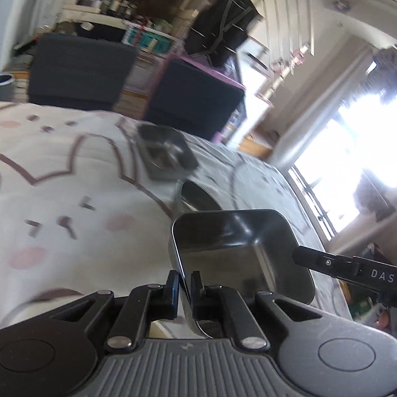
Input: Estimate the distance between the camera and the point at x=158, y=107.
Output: Looks like 96.5 cm.
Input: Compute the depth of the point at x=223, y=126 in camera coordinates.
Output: The depth is 107.5 cm.
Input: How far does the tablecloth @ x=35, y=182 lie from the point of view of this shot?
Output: Around 27.6 cm.
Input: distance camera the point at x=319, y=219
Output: Its depth is about 243.6 cm.
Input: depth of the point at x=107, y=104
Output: The point at x=107, y=104 sits about 81.4 cm away.
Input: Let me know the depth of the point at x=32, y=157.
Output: Roughly 30.0 cm from the viewpoint.
